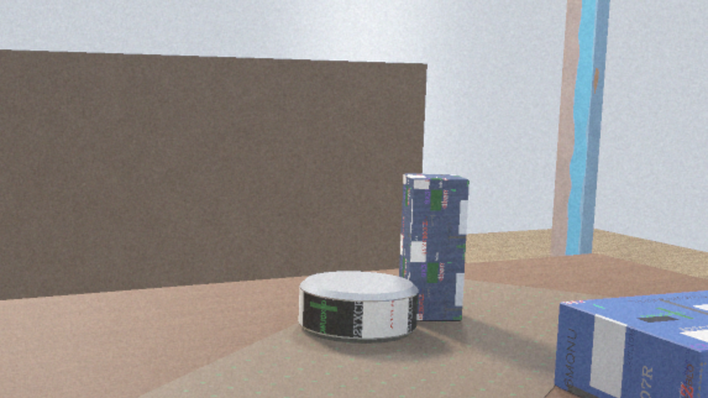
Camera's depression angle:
7°
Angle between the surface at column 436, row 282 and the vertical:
0°
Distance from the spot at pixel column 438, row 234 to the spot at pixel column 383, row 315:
0.095 metres
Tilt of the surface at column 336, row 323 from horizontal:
90°
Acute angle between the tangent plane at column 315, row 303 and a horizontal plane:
90°
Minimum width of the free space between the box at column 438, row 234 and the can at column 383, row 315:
0.006 metres
